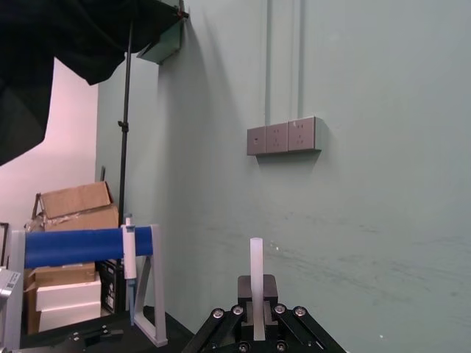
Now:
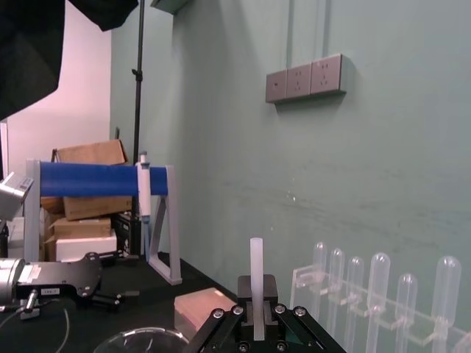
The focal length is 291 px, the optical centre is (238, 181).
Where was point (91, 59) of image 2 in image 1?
[78, 100]
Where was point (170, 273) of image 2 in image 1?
[155, 334]
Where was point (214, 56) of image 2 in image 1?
[198, 107]
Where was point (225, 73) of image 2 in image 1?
[208, 123]
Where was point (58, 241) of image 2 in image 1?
[39, 289]
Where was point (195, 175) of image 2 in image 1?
[181, 219]
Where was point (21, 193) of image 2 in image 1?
[8, 292]
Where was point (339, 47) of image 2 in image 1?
[313, 108]
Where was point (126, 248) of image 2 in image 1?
[111, 293]
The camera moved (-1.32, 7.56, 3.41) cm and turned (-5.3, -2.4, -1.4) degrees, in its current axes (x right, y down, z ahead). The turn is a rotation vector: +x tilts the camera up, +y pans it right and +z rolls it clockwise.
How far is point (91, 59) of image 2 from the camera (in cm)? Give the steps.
Same point in image 1: (78, 100)
Lens distortion: small
Without the rotation = (78, 100) rotated by (5.3, 2.4, 1.4) degrees = (91, 68)
Parallax in y = 68 − 59 = 9 px, too small to triangulate
Depth ≈ 234.6 cm
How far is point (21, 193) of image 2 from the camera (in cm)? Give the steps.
Same point in image 1: (8, 292)
Lens distortion: small
Without the rotation = (8, 292) rotated by (5.3, 2.4, 1.4) degrees = (31, 254)
Parallax in y = 254 − 193 = 61 px
Pixels from centre = 254 − 181 = 73 px
Depth = (focal length × move down − pixels from centre × move ahead) ÷ parallax = (291 × 7.56 − 73 × 3.41) ÷ 61 = (2199.96 − 248.93) ÷ 61 = 1951.03 ÷ 61 = 32.0 cm
